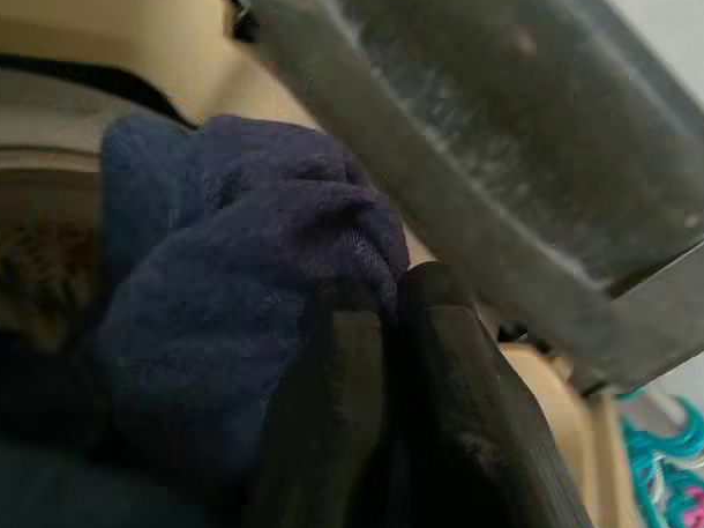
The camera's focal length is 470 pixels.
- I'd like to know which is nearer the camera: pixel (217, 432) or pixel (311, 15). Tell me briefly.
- Pixel (217, 432), it seems.
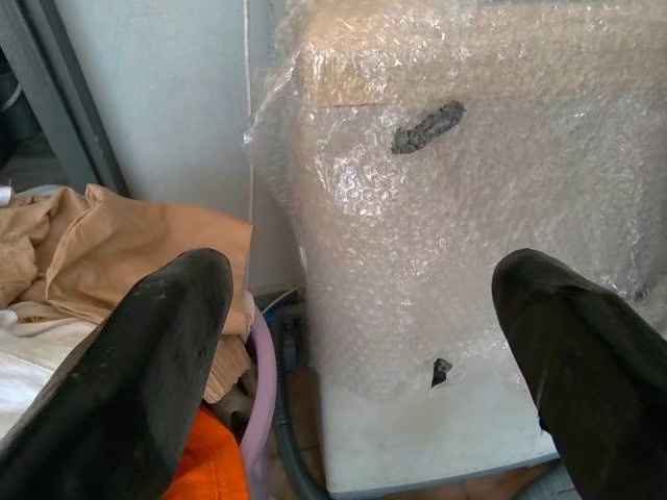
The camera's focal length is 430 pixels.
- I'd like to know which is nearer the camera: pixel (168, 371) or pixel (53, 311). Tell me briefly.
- Pixel (168, 371), it seems.
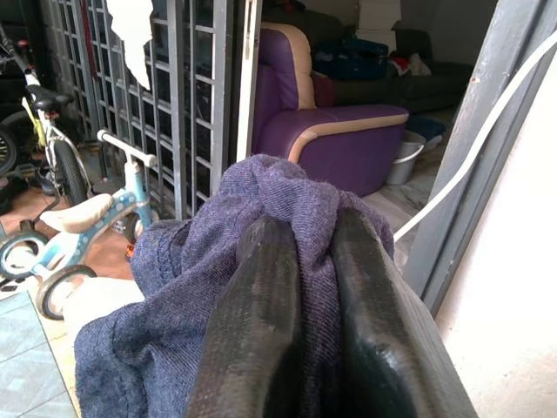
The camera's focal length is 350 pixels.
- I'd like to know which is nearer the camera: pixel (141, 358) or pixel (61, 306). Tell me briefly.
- Pixel (141, 358), it seems.
